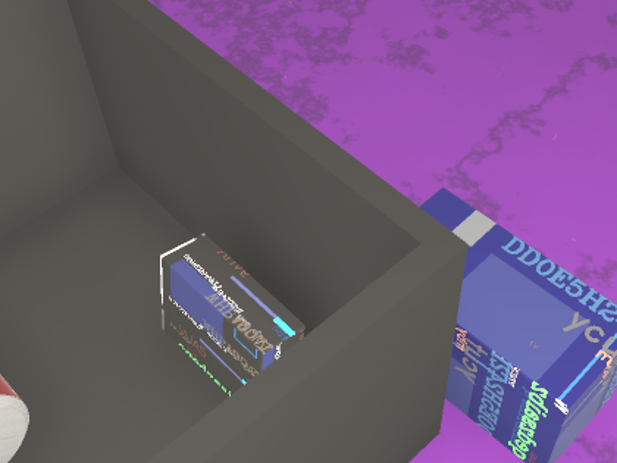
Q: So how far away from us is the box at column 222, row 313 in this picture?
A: 46.3 cm
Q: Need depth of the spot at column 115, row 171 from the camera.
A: 61.9 cm
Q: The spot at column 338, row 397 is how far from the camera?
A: 35.4 cm
